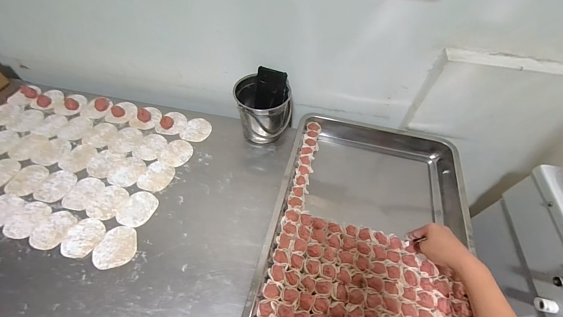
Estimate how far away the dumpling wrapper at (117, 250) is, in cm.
52.1
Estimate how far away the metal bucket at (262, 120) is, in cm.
67.4
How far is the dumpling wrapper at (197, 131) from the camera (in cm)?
71.5
